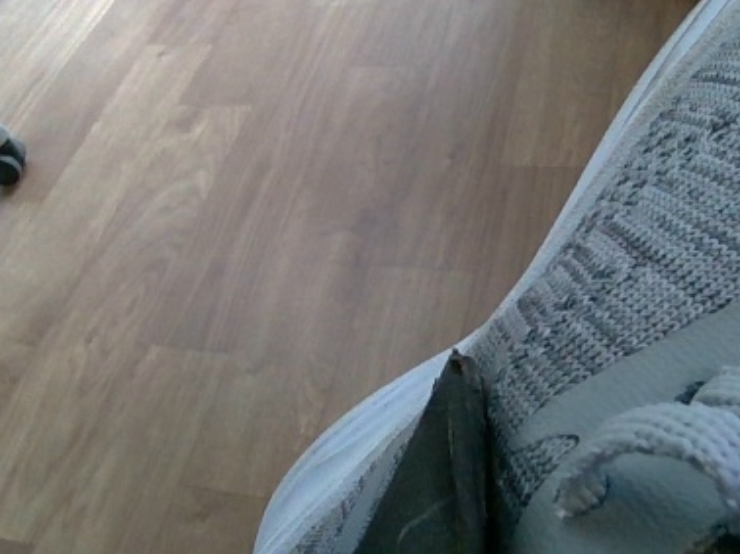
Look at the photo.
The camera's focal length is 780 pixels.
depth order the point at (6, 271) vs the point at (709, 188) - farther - the point at (6, 271)
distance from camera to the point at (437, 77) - 84.0 cm
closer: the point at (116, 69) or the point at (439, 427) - the point at (439, 427)
